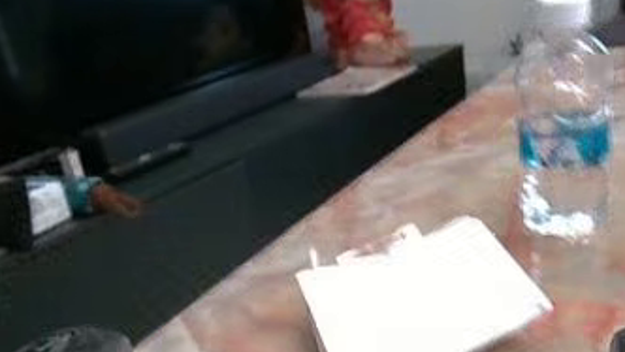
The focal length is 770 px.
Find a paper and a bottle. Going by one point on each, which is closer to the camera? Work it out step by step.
Paper: pixel (420, 300), depth ≈ 40.0 cm
Bottle: pixel (563, 115), depth ≈ 44.9 cm
Comparison: 40.0 < 44.9
Answer: paper
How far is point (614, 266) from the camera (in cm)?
43.8
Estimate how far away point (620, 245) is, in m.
0.46
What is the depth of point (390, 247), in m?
0.44
